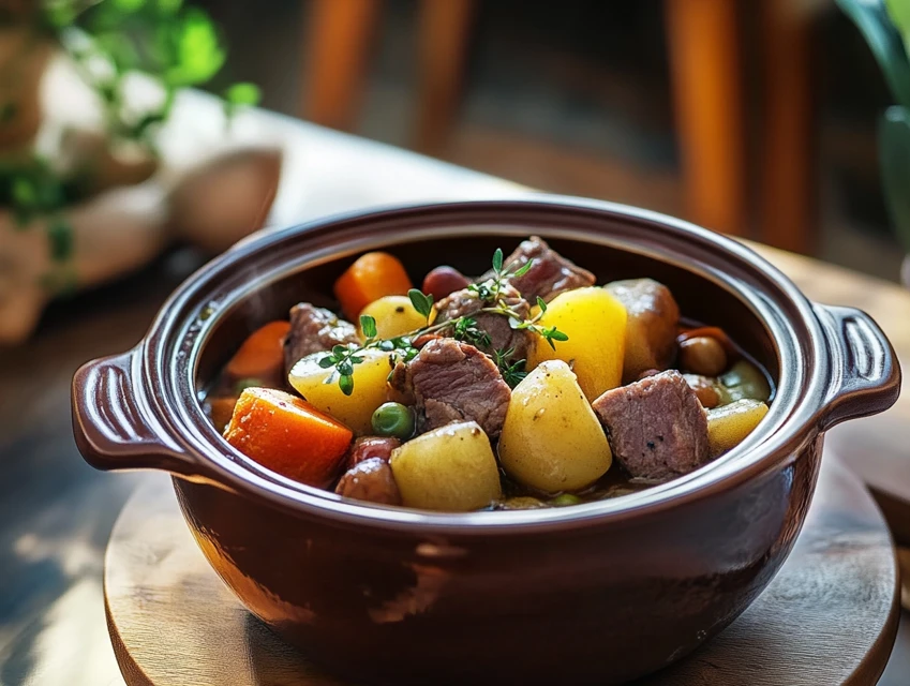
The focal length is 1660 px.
Q1. I'm curious how wide the yellow potato piece at (553,433) is. No need to be exact.
A1. 3 centimetres.

Q2. Report the depth value at the beef chunk at (655,427). No need to be exact.
A2. 43 centimetres.

Q3. How far should the jaws open to grab the beef chunk at (655,427)? No need to be exact.
A3. 3 centimetres.

Q4. Is the thyme sprig at (458,327)'s width bigger than 6 centimetres?
A4. No.

